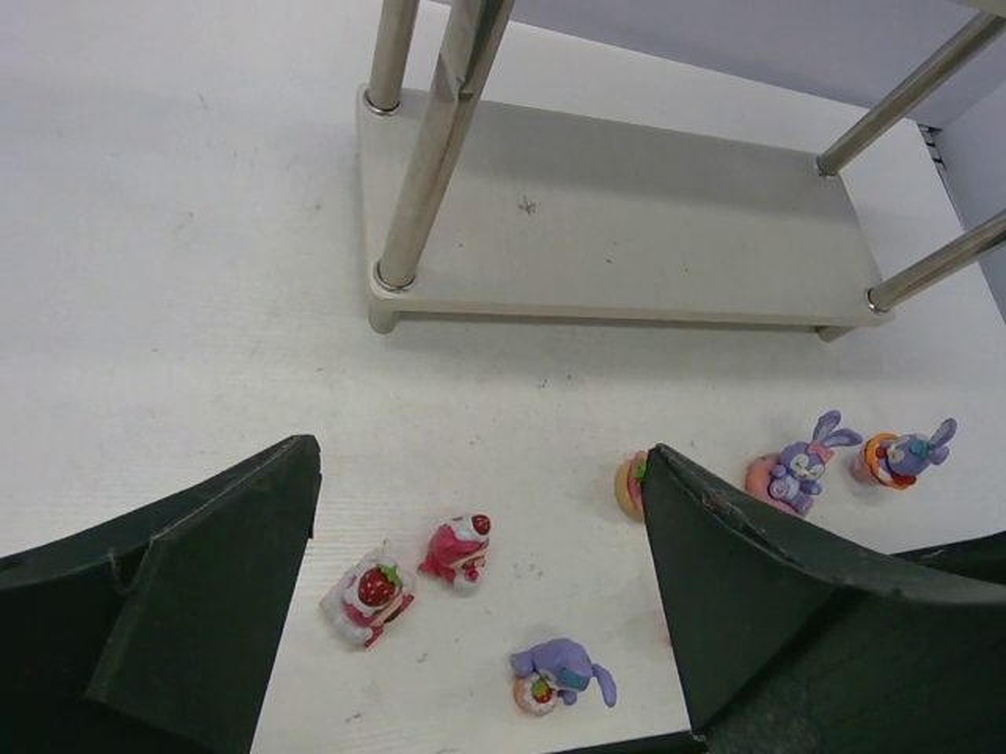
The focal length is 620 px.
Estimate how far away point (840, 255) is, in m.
0.593
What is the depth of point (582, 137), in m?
0.541
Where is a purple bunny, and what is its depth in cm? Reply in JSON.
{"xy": [797, 470], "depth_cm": 50.9}
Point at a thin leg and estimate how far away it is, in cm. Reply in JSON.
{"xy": [459, 102], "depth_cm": 28.1}
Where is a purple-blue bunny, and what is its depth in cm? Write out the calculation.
Position in the image: (560, 660)
Edges: (558, 688), (582, 646)
Apparent size = √((582 − 558)² + (688 − 646)²) = 48 px
True size ≈ 3.1 cm
Depth = focal length × true size ÷ apparent size = 620 × 3.1 ÷ 48 = 40.0 cm
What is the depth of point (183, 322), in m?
0.435
